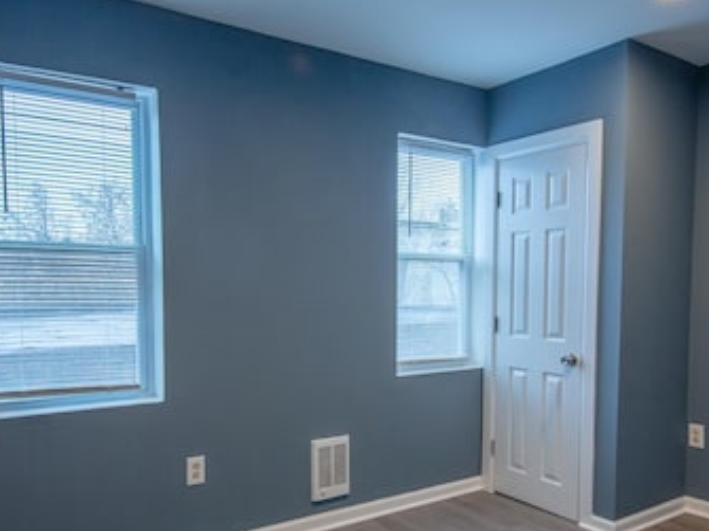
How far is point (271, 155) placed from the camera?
10.3 ft

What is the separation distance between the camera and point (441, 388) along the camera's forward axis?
3689mm

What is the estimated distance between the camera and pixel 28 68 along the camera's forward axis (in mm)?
2591

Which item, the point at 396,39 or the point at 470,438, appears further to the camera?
the point at 470,438

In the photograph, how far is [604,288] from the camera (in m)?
3.17

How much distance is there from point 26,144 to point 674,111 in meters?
3.23

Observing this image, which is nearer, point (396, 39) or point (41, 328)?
point (41, 328)

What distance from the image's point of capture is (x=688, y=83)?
347 centimetres

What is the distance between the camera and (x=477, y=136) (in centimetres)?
391

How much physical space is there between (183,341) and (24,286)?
2.24ft

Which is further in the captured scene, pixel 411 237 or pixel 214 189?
pixel 411 237

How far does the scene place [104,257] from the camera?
108 inches

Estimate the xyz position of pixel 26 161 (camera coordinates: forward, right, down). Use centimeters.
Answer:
(260, -134, -41)

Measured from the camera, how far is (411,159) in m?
3.74

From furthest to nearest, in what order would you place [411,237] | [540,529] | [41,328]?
[411,237], [540,529], [41,328]

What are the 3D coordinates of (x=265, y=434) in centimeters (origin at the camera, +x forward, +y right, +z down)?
(304, -45, 87)

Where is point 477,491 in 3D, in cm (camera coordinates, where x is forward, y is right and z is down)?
(375, 80, 147)

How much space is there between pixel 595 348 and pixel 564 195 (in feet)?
2.85

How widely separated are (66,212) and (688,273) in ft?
10.8

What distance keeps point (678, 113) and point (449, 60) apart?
1.31 m

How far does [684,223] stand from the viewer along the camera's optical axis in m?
3.45

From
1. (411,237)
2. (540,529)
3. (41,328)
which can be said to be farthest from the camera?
(411,237)

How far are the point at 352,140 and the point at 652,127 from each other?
1.61m
